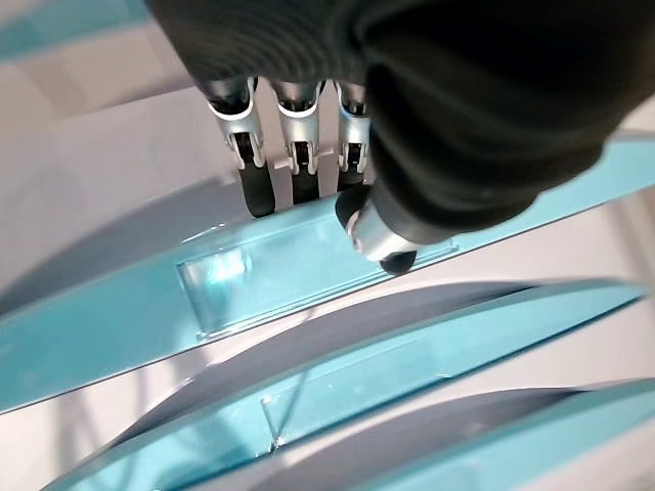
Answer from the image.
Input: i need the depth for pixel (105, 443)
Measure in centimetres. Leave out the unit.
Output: 15.1
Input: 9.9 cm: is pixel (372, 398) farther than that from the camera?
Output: yes
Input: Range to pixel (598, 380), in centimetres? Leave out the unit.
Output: 17.4
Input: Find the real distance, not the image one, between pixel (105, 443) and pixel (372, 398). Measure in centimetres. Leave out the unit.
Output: 12.8
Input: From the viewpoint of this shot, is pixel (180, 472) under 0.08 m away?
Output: no
